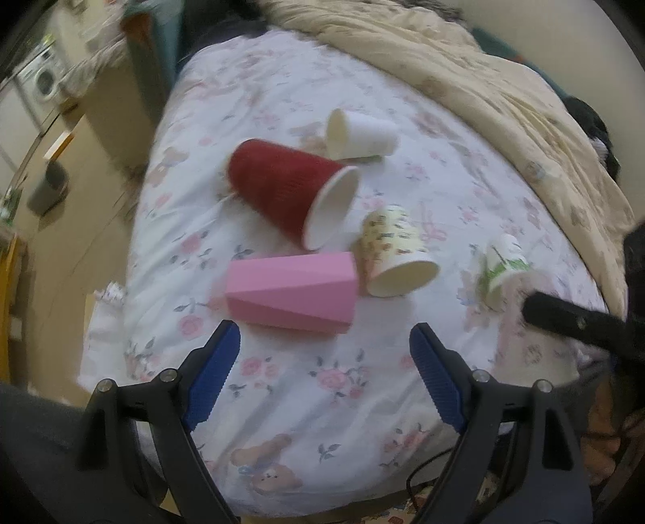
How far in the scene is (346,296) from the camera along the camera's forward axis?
173mm

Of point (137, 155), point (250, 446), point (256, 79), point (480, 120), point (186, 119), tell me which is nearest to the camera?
point (250, 446)

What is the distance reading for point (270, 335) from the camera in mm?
203

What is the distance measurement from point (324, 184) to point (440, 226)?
188 millimetres

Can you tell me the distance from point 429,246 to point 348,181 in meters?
0.13

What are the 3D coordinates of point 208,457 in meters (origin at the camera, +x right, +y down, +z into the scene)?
(-0.092, 0.157, 0.133)

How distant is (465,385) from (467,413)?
0.01 metres

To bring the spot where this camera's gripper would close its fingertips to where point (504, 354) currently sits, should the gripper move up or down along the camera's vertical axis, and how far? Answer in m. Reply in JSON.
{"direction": "down", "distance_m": 0.020}

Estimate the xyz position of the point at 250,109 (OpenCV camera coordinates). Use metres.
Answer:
(-0.111, -0.228, 0.318)

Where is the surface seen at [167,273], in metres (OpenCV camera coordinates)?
(-0.142, 0.013, 0.193)

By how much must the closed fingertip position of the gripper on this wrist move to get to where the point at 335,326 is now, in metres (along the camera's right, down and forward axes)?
(0.009, 0.016, 0.052)

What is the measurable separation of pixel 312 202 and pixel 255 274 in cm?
6.9

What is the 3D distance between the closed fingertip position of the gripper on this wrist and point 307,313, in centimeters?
4.4

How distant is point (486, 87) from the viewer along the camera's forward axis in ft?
1.41

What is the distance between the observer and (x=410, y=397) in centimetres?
19.7

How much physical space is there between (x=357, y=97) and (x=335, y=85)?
5.4cm

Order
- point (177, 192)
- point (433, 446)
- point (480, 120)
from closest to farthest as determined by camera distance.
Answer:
point (433, 446)
point (177, 192)
point (480, 120)

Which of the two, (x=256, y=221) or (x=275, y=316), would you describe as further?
(x=256, y=221)

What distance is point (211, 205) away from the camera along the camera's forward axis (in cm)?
24.0

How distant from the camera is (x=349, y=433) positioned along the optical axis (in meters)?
0.17

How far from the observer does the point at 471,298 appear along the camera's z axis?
0.834 feet

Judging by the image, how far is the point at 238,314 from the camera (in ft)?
0.59

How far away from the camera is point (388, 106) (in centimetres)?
39.8

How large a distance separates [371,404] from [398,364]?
0.05m

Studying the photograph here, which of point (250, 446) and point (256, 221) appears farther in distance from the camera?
point (256, 221)

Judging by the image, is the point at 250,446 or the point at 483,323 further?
the point at 483,323

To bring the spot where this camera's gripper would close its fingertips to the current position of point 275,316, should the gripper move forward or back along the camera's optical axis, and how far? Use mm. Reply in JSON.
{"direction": "forward", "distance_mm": 48}
